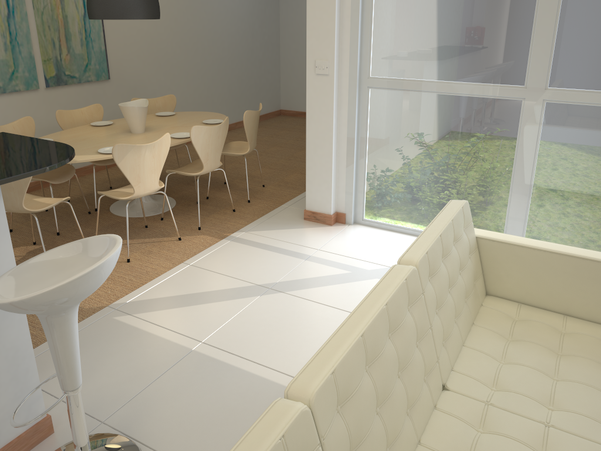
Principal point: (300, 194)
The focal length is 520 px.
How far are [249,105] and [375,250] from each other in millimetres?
5083

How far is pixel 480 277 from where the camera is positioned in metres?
2.50

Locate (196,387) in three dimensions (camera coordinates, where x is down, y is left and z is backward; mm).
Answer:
(958, 516, -2588)

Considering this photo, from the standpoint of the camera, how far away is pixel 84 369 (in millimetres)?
2720

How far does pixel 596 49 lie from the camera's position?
10.9ft

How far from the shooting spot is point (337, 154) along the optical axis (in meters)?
4.41

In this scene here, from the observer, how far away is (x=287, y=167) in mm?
6278

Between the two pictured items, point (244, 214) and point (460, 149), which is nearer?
point (460, 149)

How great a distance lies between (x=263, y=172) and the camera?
6.05 meters

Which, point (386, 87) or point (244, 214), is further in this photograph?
point (244, 214)

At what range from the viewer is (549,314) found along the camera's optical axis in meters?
2.40

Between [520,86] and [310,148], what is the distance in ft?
5.59

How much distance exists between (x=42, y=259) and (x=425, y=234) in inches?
57.7

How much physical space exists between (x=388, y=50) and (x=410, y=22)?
0.26m

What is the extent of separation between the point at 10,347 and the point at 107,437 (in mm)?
567

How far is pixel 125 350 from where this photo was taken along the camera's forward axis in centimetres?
287

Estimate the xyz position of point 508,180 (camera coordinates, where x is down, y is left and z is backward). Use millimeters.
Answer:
(-105, -1539, -3843)

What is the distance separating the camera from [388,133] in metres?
4.21

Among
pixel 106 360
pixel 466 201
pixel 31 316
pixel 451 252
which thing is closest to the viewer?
pixel 451 252

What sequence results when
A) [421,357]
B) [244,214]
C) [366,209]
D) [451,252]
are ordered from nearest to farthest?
[421,357]
[451,252]
[366,209]
[244,214]

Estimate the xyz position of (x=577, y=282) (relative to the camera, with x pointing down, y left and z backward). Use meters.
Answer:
(0.39, -1.25, -2.33)

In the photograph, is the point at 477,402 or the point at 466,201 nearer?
the point at 477,402

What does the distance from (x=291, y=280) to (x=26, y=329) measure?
72.0 inches
